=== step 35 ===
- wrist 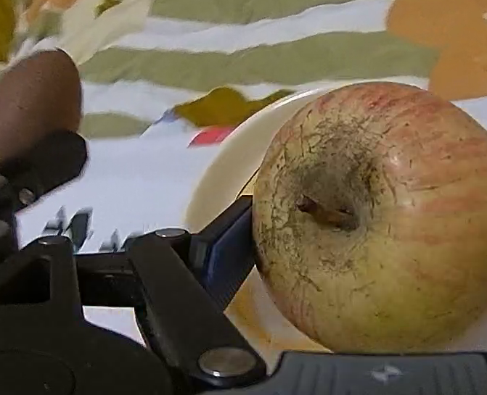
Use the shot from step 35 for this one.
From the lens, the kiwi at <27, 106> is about 7.5 in away.
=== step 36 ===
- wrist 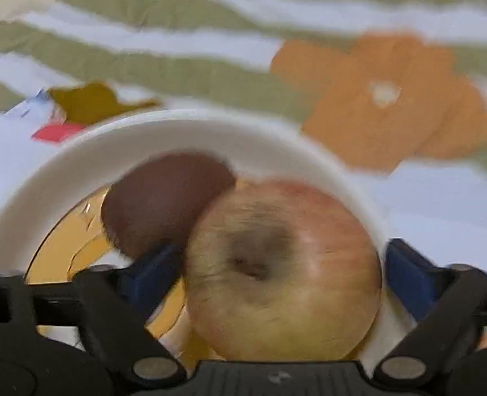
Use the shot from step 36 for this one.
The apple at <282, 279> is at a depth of 4.6 in.
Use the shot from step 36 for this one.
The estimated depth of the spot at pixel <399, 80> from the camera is 19.2 in.
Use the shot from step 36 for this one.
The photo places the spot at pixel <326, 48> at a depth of 20.9 in.
